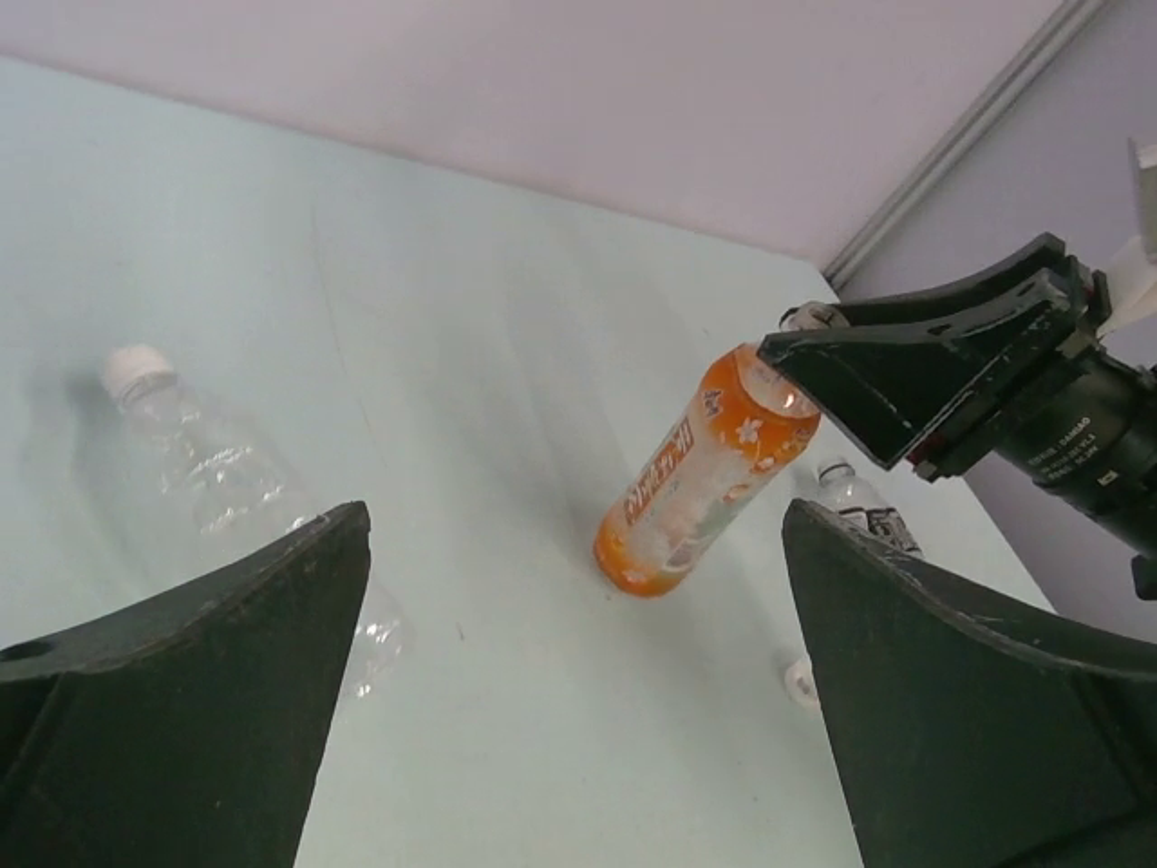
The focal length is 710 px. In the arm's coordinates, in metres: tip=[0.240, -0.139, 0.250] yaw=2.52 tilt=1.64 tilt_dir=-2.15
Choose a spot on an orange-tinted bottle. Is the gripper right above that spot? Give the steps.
Orange-tinted bottle: pixel (749, 420)
Where the gripper would land: (332, 828)
Gap right in the image ≈ 0.130 m
Gap up in the image ≈ 0.159 m
Image right, in the arm's axes = (cos(yaw), sin(yaw)) = (cos(2.52), sin(2.52)) = (-0.813, 0.582)
Image up, in the arm's axes = (-sin(yaw), cos(yaw)) = (-0.582, -0.813)
Move = gap right * image right + gap up * image up = 0.130 * (-0.813, 0.582) + 0.159 * (-0.582, -0.813) = (-0.198, -0.054) m
New position = tip + move = (0.240, -0.139) + (-0.198, -0.054) = (0.042, -0.193) m
Length of the move = sqrt((-0.198)^2 + (-0.054)^2) = 0.205 m
Lined up (within 0.02 m)? 0.205 >= 0.02, so no
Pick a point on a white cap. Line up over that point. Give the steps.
White cap: pixel (131, 362)
Where the gripper would land: (332, 828)
Gap right in the image ≈ -0.154 m
Gap up in the image ≈ 0.179 m
Image right, in the arm's axes = (cos(yaw), sin(yaw)) = (cos(2.52), sin(2.52)) = (-0.813, 0.582)
Image up, in the arm's axes = (-sin(yaw), cos(yaw)) = (-0.582, -0.813)
Move = gap right * image right + gap up * image up = -0.154 * (-0.813, 0.582) + 0.179 * (-0.582, -0.813) = (0.021, -0.235) m
New position = tip + move = (0.240, -0.139) + (0.021, -0.235) = (0.261, -0.374) m
Length of the move = sqrt(0.021^2 + (-0.235)^2) = 0.236 m
Lined up before moving (within 0.02 m)? 0.236 >= 0.02, so no
